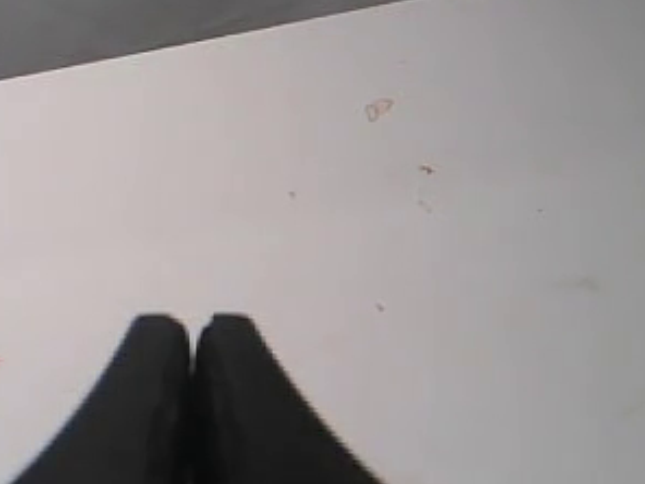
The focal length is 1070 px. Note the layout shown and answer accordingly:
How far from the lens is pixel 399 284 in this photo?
45.1 centimetres

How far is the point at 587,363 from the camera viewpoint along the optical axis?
400 millimetres

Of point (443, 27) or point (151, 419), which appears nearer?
point (151, 419)

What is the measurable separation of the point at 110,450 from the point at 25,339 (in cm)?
38.9

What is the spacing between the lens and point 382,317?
436 mm

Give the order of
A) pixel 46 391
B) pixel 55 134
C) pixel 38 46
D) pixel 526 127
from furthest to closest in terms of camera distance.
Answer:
pixel 38 46, pixel 55 134, pixel 526 127, pixel 46 391

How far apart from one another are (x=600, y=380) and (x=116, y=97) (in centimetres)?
35.8

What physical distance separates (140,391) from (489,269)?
0.366m

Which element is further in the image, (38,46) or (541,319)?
(38,46)

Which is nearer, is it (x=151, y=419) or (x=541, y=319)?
(x=151, y=419)

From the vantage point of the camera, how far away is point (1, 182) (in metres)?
0.577

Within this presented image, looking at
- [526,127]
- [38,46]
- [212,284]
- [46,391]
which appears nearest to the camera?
[46,391]

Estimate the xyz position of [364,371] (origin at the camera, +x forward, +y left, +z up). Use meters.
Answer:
(0.412, -0.015, -0.048)

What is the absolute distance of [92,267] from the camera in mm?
494

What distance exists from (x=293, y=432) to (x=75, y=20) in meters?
0.904

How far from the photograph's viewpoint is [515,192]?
19.44 inches

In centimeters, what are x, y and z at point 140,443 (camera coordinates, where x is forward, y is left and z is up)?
(8.7, 1.5, -1.6)

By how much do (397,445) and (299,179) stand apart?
185 mm

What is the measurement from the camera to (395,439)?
1.255 ft

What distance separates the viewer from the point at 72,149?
1.952ft

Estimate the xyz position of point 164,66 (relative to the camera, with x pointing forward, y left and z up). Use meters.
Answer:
(0.669, 0.099, 0.111)

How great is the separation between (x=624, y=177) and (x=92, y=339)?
241 mm

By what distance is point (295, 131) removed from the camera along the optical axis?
0.571m
